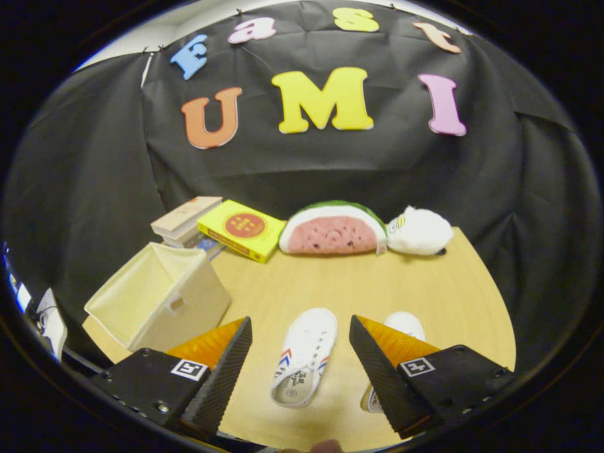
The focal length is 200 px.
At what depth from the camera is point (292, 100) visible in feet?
2.049

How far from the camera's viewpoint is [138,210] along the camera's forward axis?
2.605 feet

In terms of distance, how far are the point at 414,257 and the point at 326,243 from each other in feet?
0.844

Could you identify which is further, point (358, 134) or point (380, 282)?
point (358, 134)

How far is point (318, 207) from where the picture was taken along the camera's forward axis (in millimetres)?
533

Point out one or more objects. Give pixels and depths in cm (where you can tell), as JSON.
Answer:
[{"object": "white plush", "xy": [419, 231], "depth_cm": 45.9}, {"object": "wooden table", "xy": [336, 277], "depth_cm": 47.8}, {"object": "watermelon-slice plush", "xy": [333, 229], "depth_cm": 51.2}, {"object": "cream fabric storage box", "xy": [160, 296]}, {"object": "yellow box", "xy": [241, 229], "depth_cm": 59.1}]

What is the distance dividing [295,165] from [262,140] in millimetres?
181

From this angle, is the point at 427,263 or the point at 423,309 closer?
the point at 423,309

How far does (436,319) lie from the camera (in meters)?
0.299

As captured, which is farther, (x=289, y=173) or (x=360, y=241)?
(x=289, y=173)

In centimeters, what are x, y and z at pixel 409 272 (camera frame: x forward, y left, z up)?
(45.4, -27.6, -13.3)

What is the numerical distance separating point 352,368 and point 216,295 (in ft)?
1.019

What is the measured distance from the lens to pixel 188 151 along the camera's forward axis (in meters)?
0.800

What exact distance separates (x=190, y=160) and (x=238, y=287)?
0.751 metres

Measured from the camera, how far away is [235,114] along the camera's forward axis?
69.0cm

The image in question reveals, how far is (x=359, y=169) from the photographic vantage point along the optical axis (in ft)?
2.324

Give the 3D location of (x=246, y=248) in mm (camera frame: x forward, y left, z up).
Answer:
(543, 154, -68)

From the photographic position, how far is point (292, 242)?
544mm
